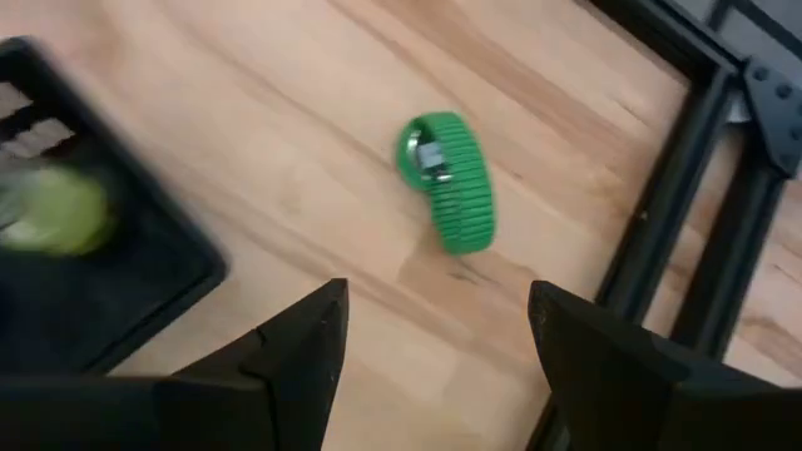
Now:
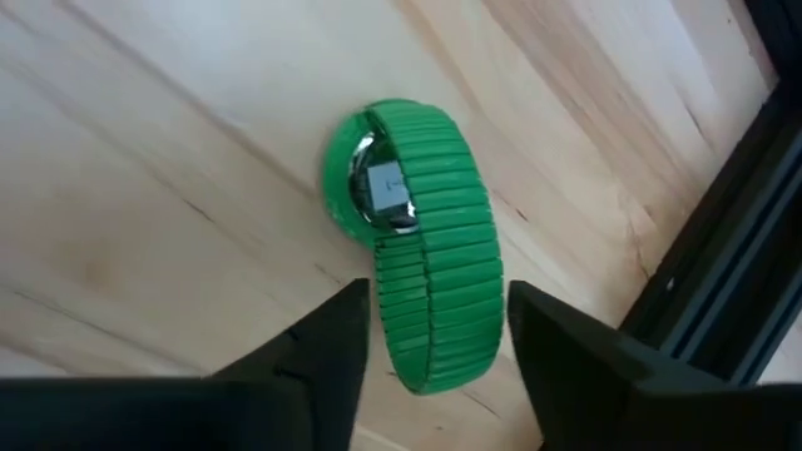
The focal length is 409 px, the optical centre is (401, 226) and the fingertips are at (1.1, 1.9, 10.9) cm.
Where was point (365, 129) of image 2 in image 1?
[415, 128]
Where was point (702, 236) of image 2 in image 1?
[660, 181]
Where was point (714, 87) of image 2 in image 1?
[639, 92]
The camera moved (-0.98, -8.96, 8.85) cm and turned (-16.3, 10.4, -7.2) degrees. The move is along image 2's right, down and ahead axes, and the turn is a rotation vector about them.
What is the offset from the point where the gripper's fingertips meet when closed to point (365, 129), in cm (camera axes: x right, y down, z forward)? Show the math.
In image 1: (415, 128)
Lens distortion: small
Without the rotation = (415, 128) rotated by (16.3, -10.4, 7.2) degrees = (359, -11)
Shift in y = -11 - 129 = -140 px
Pixels from centre = -11 - 226 = -237 px
Depth = (focal length * move down - pixels from centre * move ahead) / shift = (409 * (-8.96) - (-237) * 8.85) / (-140) = (-3664.64 - (-2097.45)) / (-140) = -1567.19 / (-140) = 11.2 cm
Right of the camera = (x - centre x) * depth / focal length = (365 - 401) * 11.2 / 409 = -1.0 cm
Down from the camera = (y - centre y) * depth / focal length = (129 - 226) * 11.2 / 409 = -2.7 cm
Offset = (right, down, depth) - fingertips = (-1.0, -2.7, 11.2) - (1.1, 1.9, 10.9) = (-2.1, -4.6, 0.3) cm
Would closing now pinch that exact spot? no
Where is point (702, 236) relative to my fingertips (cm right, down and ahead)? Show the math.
In image 1: (660, 181)
Lens distortion: small
Without the rotation = (660, 181) rotated by (16.3, -10.4, 7.2) degrees = (588, 95)
Shift in y = 95 - 236 = -141 px
Pixels from centre = 95 - 226 = -131 px
Depth = (focal length * move down - pixels from centre * move ahead) / shift = (409 * (-8.96) - (-131) * 8.85) / (-141) = (-3664.64 - (-1159.35)) / (-141) = -2505.29 / (-141) = 17.8 cm
Right of the camera ~ 13.3 cm
Down from the camera ~ 0.4 cm
Offset = (right, down, depth) - fingertips = (13.3, 0.4, 17.8) - (1.1, 1.9, 10.9) = (12.2, -1.5, 6.9) cm
Would closing now pinch that exact spot? no
